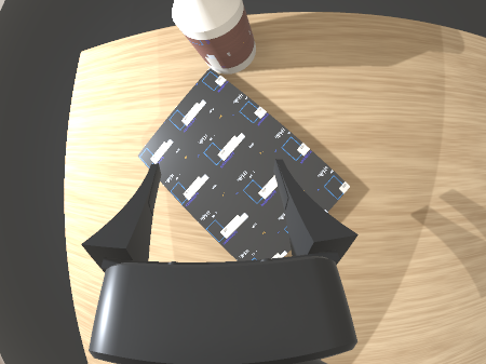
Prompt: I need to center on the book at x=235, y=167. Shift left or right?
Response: Right for the book at x=235, y=167.

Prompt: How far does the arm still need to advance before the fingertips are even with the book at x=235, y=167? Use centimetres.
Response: Around 6.3 cm to go.

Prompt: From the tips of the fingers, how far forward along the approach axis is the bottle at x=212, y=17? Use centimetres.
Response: Approximately 7.8 cm.

